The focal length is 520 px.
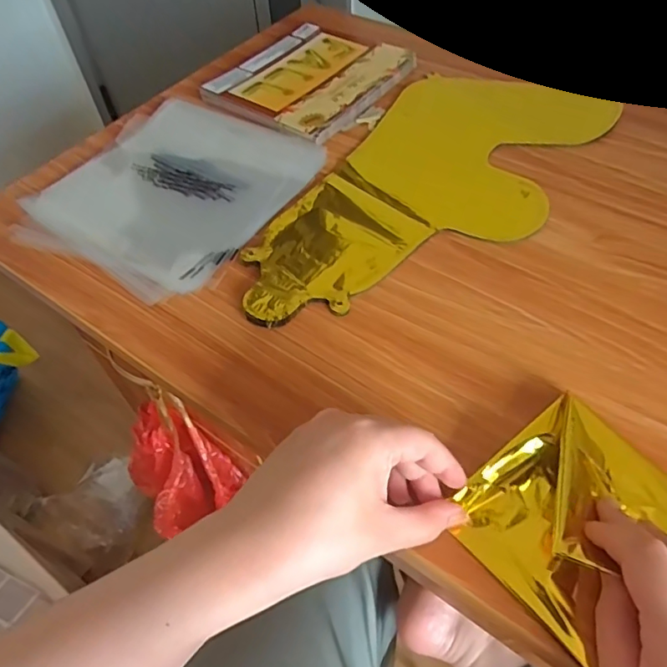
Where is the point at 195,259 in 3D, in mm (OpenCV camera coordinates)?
(-114, -61, 430)

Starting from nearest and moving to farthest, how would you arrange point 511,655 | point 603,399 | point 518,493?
point 518,493, point 603,399, point 511,655

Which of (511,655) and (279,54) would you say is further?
(279,54)

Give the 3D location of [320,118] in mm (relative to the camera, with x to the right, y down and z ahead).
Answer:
(-13, -218, 530)

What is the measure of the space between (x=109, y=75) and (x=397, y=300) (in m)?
1.48

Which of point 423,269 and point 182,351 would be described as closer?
point 182,351

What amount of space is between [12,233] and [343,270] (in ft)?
0.97

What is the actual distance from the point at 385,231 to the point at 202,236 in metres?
0.16

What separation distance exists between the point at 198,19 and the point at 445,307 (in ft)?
4.64

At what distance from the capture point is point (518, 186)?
47.5 centimetres

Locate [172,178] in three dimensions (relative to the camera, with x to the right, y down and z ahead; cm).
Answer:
(-15.3, -14.7, 49.7)

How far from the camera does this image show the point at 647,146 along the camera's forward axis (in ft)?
1.64

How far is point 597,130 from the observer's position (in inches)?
20.23

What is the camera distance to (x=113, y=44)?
143.6cm

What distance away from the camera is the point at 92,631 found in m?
0.26

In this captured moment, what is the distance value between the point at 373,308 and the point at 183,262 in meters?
0.16

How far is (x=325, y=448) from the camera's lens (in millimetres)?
265

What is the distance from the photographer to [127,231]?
455mm

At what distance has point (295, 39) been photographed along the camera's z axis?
63.0 cm

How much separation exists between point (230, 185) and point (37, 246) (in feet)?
0.58

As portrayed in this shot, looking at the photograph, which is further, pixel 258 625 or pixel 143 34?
pixel 143 34

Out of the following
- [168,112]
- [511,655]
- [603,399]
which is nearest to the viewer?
[603,399]

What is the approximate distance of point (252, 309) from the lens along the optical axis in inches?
15.56
